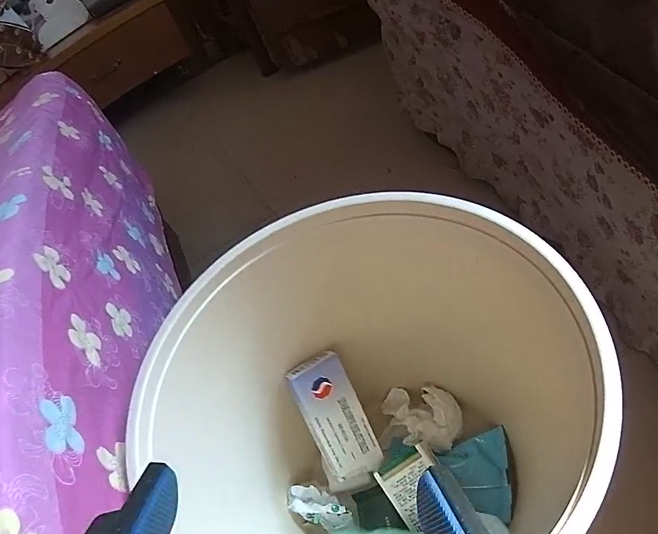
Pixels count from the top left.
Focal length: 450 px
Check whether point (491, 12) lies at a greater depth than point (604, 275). no
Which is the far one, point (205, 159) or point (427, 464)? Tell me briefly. My answer is point (205, 159).
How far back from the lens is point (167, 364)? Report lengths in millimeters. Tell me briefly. Maybe 260 mm.
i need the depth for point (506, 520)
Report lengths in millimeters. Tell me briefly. I'd say 327 mm.
